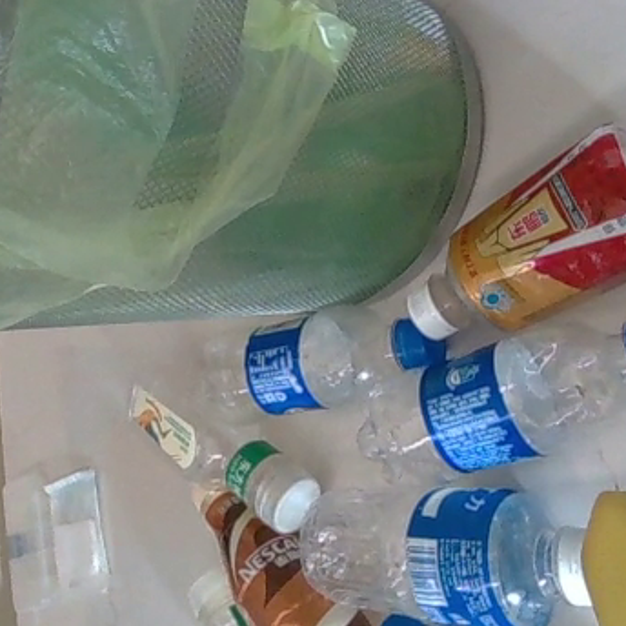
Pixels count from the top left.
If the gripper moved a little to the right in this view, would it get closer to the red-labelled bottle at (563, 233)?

Yes.

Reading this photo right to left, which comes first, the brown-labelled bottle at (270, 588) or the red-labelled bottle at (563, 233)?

The red-labelled bottle.

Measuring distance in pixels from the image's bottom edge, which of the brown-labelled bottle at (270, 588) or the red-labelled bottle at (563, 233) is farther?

The red-labelled bottle.

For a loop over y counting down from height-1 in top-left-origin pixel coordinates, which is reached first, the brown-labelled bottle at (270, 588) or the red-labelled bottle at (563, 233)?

The brown-labelled bottle.

